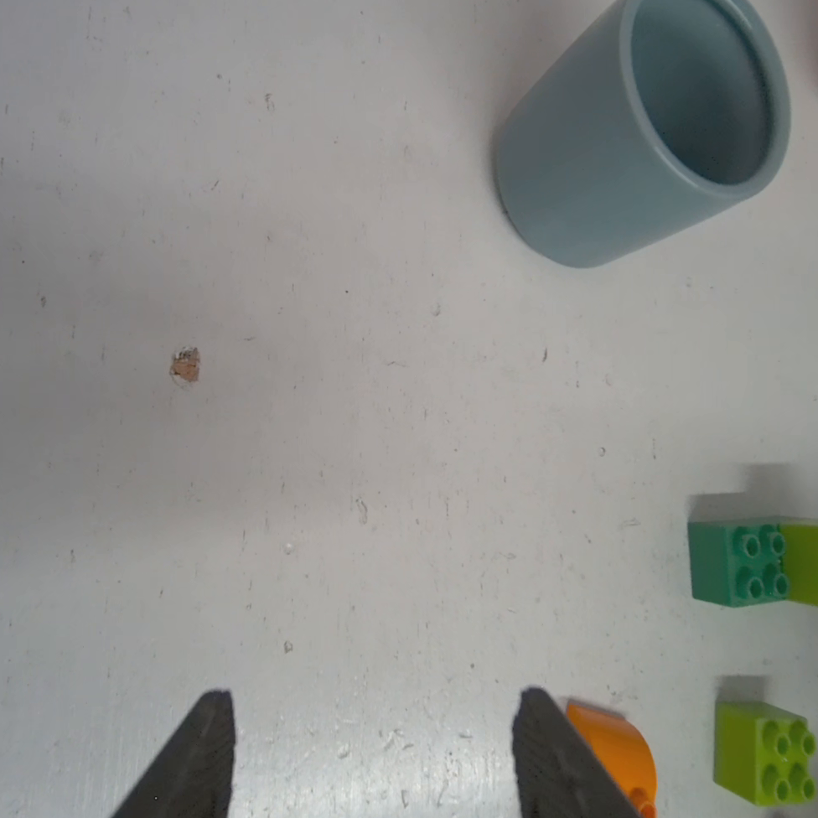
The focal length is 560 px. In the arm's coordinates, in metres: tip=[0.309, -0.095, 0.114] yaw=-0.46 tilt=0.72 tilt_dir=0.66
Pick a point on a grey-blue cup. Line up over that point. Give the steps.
Grey-blue cup: at (646, 132)
Spot straight below the gripper: (240, 598)
Error right in the picture ≈ 0.106 m
Error up in the picture ≈ 0.135 m
Picture right, in the arm's axes = (cos(yaw), sin(yaw)) = (cos(-0.46), sin(-0.46)) = (0.896, -0.444)
Picture up, in the arm's axes = (-sin(yaw), cos(yaw)) = (0.444, 0.896)
Move = error right × picture right + error up × picture up = 0.106 × (0.896, -0.444) + 0.135 × (0.444, 0.896) = (0.155, 0.074) m
New position = tip + move = (0.309, -0.095) + (0.155, 0.074) = (0.464, -0.021) m
Length of the move = √(0.155² + 0.074²) = 0.172 m
Lined up already (within 0.02 m)? 0.172 ≥ 0.02, so no
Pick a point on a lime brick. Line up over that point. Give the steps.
Lime brick: at (763, 737)
Spot straight below the gripper: (240, 598)
Error right in the picture ≈ 0.218 m
Error up in the picture ≈ -0.063 m
Picture right, in the arm's axes = (cos(yaw), sin(yaw)) = (cos(-0.46), sin(-0.46)) = (0.896, -0.444)
Picture up, in the arm's axes = (-sin(yaw), cos(yaw)) = (0.444, 0.896)
Move = error right × picture right + error up × picture up = 0.218 × (0.896, -0.444) + (-0.063) × (0.444, 0.896) = (0.167, -0.153) m
New position = tip + move = (0.309, -0.095) + (0.167, -0.153) = (0.476, -0.248) m
Length of the move = √(0.167² + (-0.153)²) = 0.226 m
Lined up already (within 0.02 m)? 0.226 ≥ 0.02, so no
